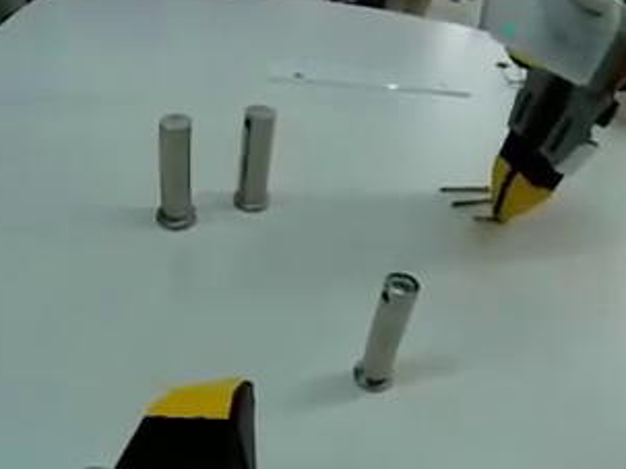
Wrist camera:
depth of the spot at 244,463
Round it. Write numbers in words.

nine centimetres

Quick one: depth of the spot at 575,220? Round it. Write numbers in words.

thirty-four centimetres

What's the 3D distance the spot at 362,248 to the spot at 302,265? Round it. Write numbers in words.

four centimetres

